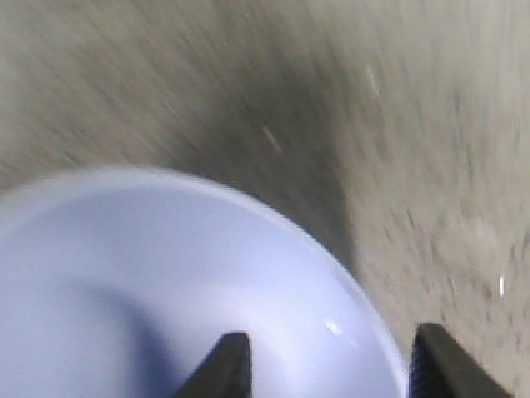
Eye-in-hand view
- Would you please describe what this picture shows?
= A blurry close-up shows a pale bluish, rounded bowl-like container on a mottled grey-brown surface, with two dark gripper fingertips at the bottom edge.
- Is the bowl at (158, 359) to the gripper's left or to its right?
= left
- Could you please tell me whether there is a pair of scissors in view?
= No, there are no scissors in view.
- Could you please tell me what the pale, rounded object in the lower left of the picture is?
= A pale bluish bowl-like container
